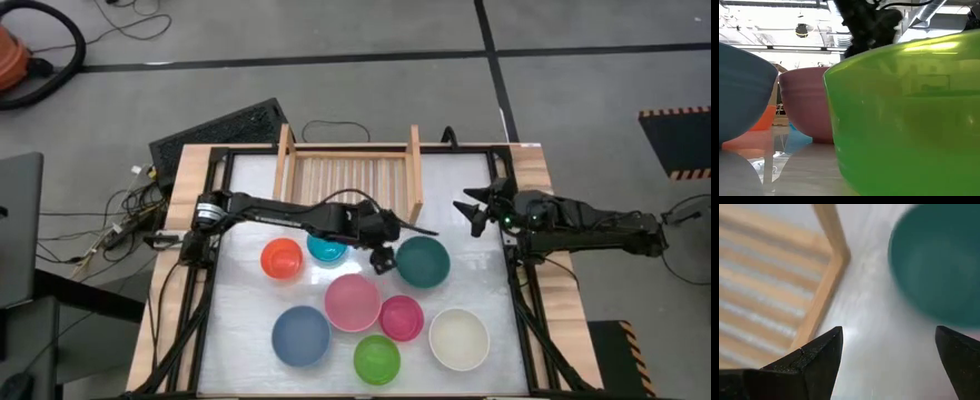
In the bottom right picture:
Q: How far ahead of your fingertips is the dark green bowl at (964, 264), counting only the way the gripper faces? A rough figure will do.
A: It's 16 centimeters.
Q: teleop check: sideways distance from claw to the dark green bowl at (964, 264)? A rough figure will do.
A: Something like 12 centimeters right.
